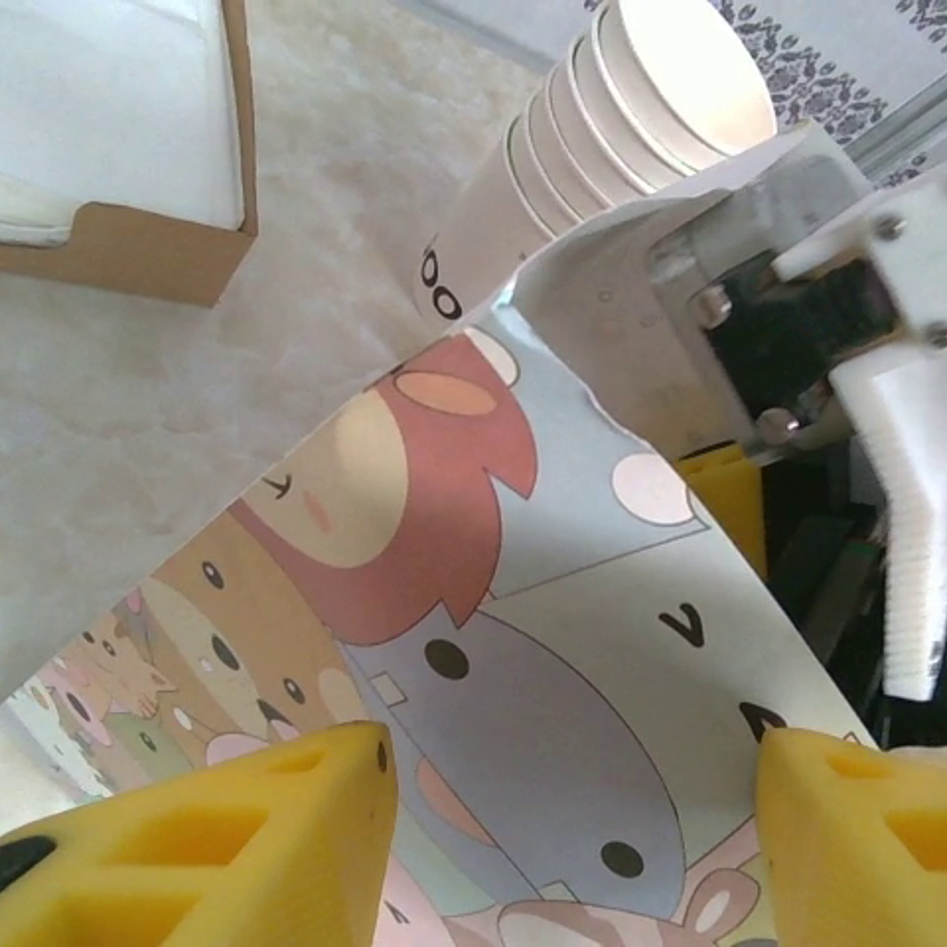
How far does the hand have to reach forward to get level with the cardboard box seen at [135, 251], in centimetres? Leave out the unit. 23.9
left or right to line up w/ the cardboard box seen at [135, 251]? left
